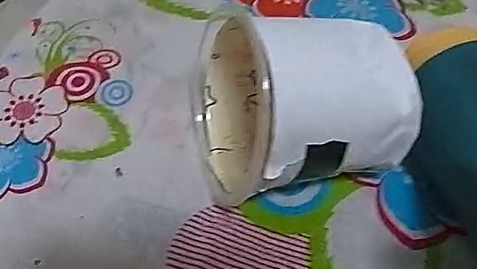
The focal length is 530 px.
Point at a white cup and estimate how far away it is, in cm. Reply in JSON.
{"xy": [307, 109], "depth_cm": 17.8}
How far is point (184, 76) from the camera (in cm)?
26.8
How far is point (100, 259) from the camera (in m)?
0.19
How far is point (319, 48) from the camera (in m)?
0.19
